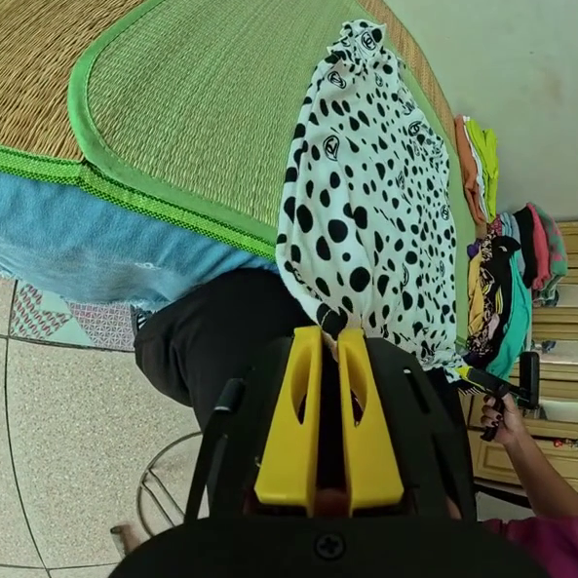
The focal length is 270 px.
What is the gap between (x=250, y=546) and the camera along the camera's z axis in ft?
0.129

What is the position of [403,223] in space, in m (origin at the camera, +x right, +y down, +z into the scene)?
(0.160, -0.099, 0.371)

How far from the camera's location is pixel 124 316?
0.535m

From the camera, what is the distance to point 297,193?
22.1 centimetres

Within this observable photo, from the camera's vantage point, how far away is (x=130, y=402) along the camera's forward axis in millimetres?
519

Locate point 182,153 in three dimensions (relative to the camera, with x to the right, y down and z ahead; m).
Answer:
(-0.070, -0.090, 0.166)

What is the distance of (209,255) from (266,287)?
49mm

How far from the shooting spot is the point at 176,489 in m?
0.539

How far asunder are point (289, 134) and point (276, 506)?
0.271 metres

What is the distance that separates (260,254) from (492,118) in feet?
3.886

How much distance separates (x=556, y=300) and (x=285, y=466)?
186.2cm

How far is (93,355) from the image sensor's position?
19.06 inches

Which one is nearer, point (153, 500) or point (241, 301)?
point (241, 301)

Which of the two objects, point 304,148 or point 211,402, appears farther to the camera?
point 304,148

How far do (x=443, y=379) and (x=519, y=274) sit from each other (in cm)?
59.7

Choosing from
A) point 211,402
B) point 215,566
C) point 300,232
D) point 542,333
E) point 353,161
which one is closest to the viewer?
point 215,566

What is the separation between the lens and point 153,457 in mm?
525

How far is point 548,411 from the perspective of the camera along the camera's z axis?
3.158ft

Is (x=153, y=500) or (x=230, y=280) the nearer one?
(x=230, y=280)

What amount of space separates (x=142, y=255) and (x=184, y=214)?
4.3 centimetres

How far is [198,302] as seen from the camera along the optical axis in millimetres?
212

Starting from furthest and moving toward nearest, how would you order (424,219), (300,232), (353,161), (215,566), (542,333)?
(542,333)
(424,219)
(353,161)
(300,232)
(215,566)

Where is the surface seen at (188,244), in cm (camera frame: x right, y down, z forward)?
(-6.8, -3.1, 18.1)
